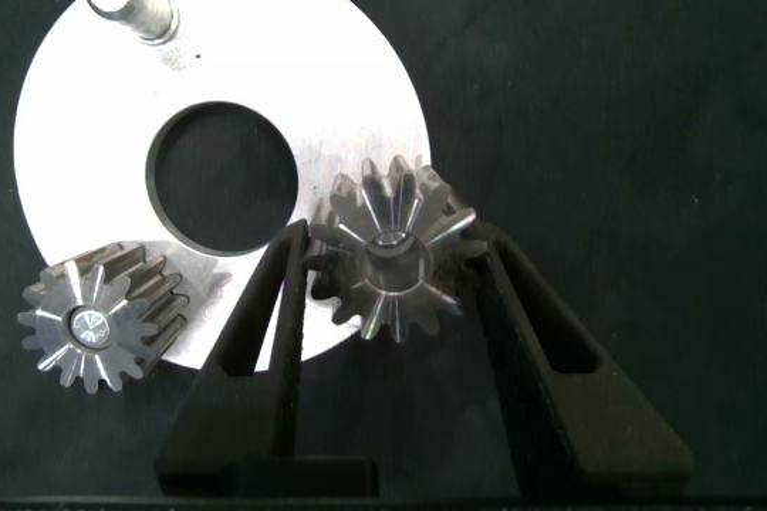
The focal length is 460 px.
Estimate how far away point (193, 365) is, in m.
0.17
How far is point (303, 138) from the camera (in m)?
0.15
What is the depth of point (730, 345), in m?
0.17
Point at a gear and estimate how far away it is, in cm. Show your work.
Location: (105, 320)
Endpoints: (79, 255), (127, 375)
Apparent size = √((127 − 79)² + (375 − 255)²) = 129 px
True size ≈ 3.9 cm
Depth = focal length × true size / apparent size = 460 × 3.9 / 129 = 13.9 cm
